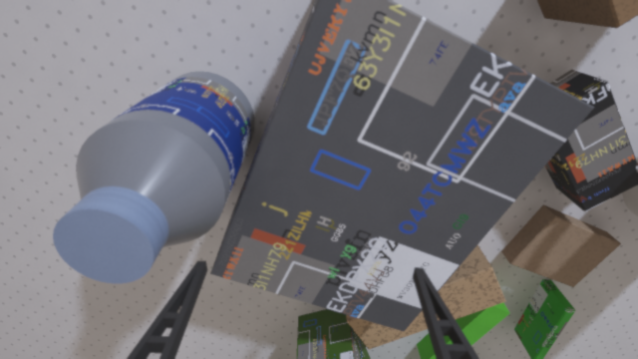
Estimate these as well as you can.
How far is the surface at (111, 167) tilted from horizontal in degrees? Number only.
56
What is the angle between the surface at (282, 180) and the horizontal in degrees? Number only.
0
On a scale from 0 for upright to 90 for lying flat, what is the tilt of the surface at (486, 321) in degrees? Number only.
90
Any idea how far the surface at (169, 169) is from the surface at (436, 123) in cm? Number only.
11.0
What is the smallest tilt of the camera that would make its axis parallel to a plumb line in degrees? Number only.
29
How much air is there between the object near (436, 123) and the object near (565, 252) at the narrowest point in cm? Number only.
7.4
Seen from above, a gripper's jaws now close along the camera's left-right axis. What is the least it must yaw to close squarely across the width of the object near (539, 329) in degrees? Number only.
7
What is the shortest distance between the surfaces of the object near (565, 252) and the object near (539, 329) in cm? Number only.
0.8
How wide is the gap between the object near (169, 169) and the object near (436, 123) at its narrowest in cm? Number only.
0.5
